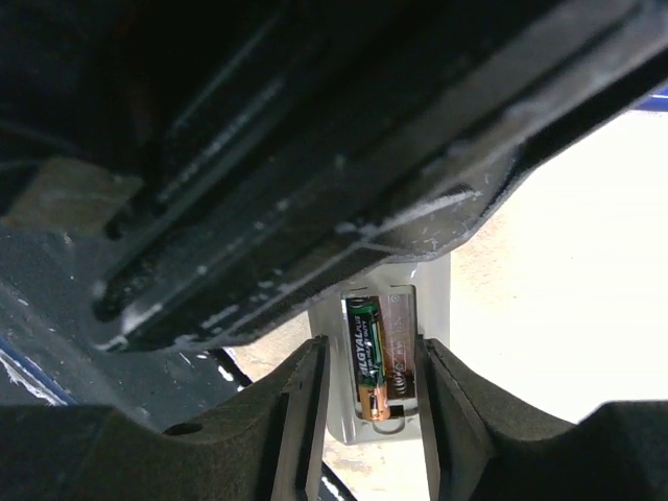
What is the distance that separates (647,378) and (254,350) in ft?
0.549

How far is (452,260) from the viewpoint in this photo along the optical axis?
16.0cm

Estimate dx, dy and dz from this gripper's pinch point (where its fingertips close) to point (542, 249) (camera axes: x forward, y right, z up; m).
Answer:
(0.010, 0.062, 0.028)

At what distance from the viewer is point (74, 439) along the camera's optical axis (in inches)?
1.33

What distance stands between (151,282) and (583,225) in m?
0.154

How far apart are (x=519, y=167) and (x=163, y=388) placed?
167mm

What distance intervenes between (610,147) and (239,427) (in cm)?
14.0

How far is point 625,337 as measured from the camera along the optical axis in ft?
0.565

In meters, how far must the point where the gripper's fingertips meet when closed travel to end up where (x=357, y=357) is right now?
0.011

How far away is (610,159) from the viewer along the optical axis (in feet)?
0.465

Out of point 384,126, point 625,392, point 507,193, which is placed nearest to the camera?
point 384,126

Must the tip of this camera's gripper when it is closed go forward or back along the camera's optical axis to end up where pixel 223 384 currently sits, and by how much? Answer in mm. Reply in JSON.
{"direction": "forward", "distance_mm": 40}

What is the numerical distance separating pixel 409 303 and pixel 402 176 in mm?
120

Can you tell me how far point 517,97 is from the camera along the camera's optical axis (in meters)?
0.026

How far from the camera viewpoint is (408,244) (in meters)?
0.086

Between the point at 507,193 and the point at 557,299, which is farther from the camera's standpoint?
the point at 557,299

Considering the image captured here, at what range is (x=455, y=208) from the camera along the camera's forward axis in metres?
0.081

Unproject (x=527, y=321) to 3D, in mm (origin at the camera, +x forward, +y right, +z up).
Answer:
(171, 76, -28)

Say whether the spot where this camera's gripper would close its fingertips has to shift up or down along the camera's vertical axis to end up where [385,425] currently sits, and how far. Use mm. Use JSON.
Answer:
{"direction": "down", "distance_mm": 37}

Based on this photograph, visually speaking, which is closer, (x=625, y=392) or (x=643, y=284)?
(x=643, y=284)

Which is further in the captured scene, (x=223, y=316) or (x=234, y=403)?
(x=234, y=403)

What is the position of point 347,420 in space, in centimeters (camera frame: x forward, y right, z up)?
(16.7, 0.5, -6.3)

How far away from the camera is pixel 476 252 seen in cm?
15.9

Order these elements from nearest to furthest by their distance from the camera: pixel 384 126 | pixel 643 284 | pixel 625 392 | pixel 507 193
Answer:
pixel 384 126
pixel 507 193
pixel 643 284
pixel 625 392

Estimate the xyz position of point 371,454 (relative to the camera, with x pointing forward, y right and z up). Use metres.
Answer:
(0.206, 0.017, -0.094)

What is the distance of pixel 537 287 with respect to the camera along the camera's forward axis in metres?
0.164
